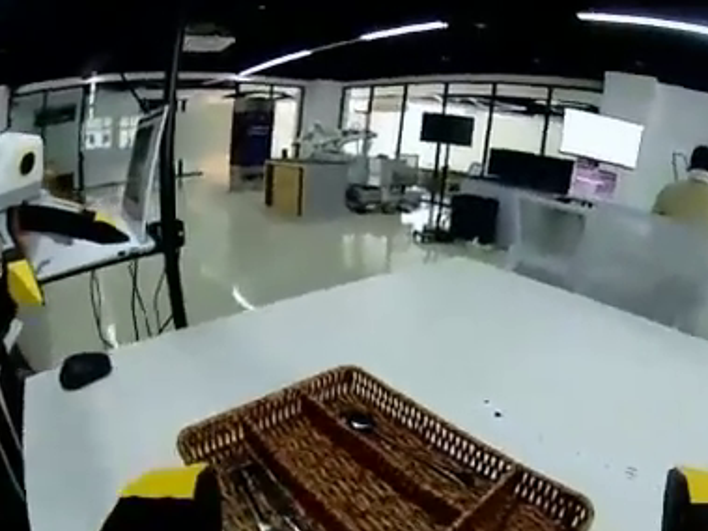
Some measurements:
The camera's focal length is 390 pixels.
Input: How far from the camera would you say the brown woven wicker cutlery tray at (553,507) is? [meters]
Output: 0.30
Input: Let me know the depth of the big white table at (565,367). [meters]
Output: 0.58
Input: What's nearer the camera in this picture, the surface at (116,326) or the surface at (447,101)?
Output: surface at (116,326)
